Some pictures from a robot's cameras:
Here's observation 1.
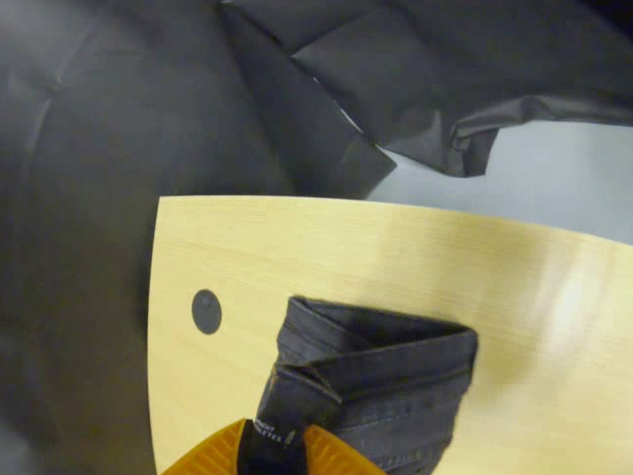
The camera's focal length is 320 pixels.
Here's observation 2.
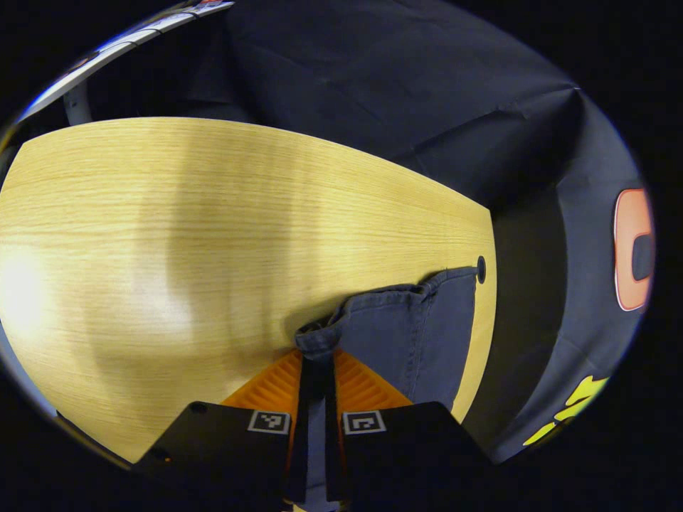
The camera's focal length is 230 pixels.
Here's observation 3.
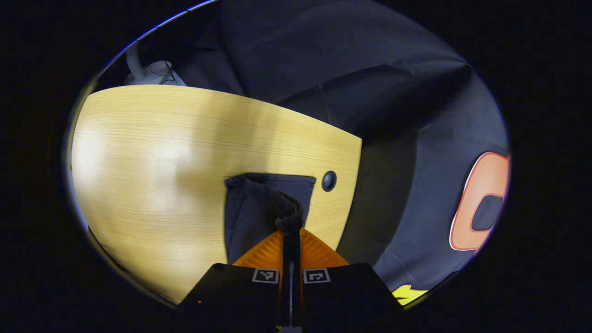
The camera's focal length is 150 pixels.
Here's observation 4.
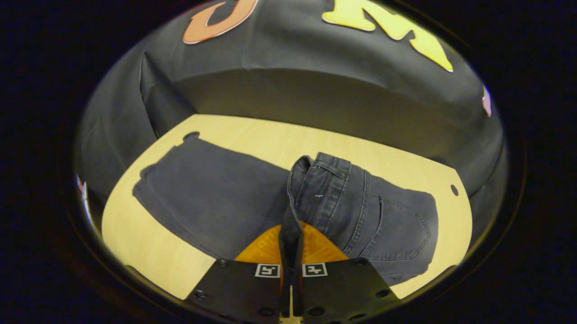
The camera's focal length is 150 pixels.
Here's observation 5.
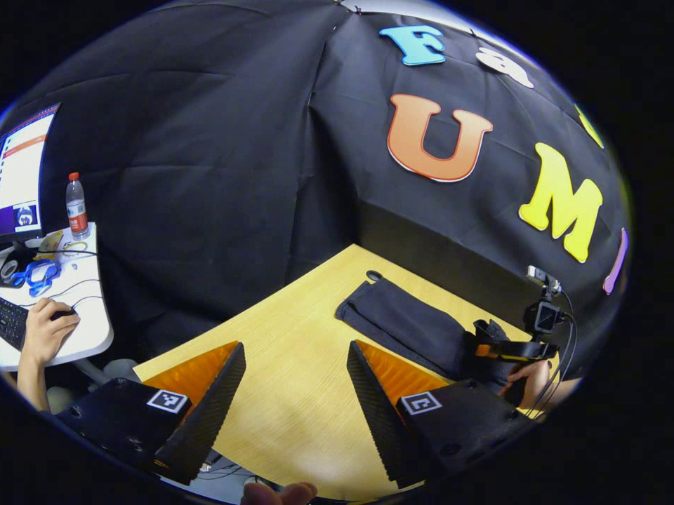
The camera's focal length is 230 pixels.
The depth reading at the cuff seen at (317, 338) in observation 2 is 0.136 meters.
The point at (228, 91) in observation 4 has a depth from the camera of 0.321 meters.
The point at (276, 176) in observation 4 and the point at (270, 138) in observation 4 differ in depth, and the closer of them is the point at (276, 176) in observation 4.
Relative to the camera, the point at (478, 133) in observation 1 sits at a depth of 0.829 meters.
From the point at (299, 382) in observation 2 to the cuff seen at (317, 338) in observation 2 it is 0.041 meters.
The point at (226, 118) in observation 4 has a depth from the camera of 0.405 meters.
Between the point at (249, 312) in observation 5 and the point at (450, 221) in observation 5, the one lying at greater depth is the point at (450, 221) in observation 5.
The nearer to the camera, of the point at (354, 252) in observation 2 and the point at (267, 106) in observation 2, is the point at (354, 252) in observation 2.
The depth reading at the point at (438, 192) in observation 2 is 0.290 meters.
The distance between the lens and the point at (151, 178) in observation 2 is 0.098 meters.
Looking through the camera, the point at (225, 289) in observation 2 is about 0.127 meters away.
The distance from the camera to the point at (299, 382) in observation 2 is 0.099 meters.
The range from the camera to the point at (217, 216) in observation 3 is 0.209 meters.
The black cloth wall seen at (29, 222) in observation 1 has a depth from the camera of 0.256 meters.
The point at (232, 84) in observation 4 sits 0.301 meters from the camera.
